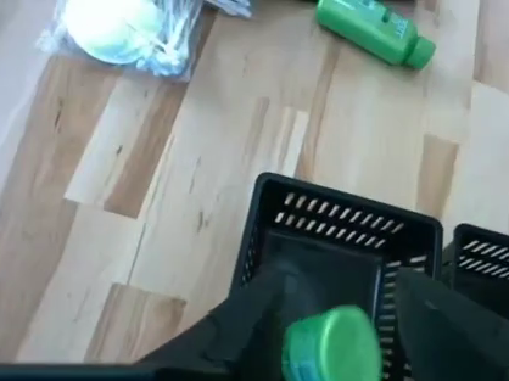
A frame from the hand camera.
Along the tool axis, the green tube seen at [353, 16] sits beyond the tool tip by 26.5 centimetres.
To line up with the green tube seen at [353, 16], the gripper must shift right.
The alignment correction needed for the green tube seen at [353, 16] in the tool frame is 3.0 centimetres right and 10.2 centimetres up.
